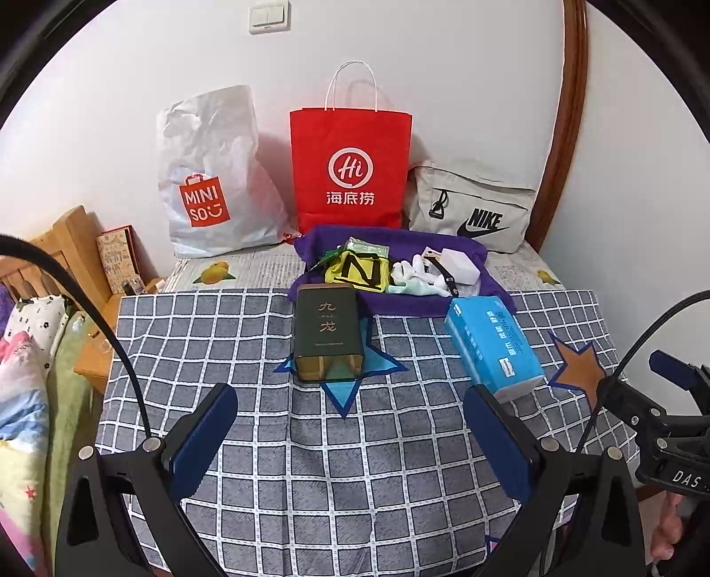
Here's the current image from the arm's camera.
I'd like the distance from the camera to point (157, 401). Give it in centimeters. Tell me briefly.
Point (157, 401) lies at roughly 28.3 centimeters from the camera.
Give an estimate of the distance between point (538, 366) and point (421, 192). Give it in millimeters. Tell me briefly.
The direct distance between point (538, 366) and point (421, 192) works out to 420 millimeters.
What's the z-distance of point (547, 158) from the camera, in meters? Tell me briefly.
In camera coordinates, point (547, 158) has a depth of 0.573 meters.
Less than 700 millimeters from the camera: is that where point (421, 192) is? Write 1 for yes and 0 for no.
1
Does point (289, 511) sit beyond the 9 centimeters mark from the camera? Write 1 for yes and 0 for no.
1
